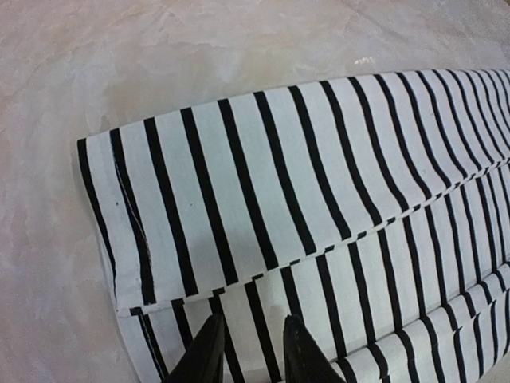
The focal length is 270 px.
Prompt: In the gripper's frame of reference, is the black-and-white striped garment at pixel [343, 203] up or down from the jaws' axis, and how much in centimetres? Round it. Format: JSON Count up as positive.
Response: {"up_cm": 2}

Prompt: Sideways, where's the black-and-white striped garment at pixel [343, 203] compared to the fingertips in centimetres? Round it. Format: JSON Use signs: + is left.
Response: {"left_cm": -5}

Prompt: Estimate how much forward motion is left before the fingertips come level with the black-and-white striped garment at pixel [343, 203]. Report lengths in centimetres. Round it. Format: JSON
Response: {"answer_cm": 6}

